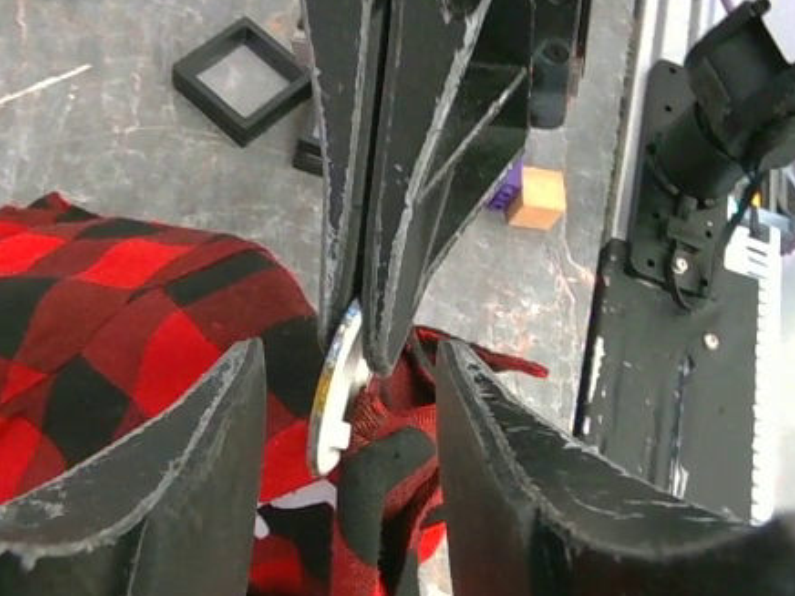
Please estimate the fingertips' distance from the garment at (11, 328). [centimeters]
21.7 cm

